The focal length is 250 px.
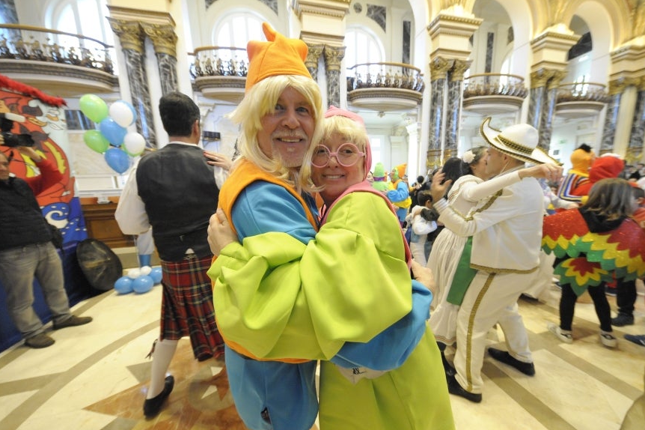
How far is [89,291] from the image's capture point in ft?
12.3

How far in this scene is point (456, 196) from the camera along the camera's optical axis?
1936 millimetres

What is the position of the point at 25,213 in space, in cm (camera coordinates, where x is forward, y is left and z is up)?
(258, 304, 1)

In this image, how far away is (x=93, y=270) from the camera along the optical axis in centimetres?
368

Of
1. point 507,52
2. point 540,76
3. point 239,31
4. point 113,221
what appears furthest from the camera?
point 507,52

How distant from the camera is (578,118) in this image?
13.7 m

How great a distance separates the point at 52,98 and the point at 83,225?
1769mm

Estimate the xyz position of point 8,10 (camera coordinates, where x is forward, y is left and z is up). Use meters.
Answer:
(9.91, 12.25, 7.95)

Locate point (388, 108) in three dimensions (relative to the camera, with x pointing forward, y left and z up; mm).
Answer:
(9868, -2565, 4131)

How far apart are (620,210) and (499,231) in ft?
4.41

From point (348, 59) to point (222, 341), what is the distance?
15078mm

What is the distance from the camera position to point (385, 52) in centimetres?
1359

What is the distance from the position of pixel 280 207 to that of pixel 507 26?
20.6 metres

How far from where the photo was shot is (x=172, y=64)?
675 cm

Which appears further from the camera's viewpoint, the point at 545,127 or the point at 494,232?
the point at 545,127

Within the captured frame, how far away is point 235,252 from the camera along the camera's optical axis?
655mm

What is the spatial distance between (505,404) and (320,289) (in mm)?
2177

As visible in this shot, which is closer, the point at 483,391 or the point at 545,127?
the point at 483,391

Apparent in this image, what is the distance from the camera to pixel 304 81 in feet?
2.88

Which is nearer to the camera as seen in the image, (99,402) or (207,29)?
(99,402)

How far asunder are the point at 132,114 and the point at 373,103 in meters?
7.70

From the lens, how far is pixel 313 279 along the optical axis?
0.59m

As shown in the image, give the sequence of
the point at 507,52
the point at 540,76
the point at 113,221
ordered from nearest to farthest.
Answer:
the point at 113,221 < the point at 540,76 < the point at 507,52
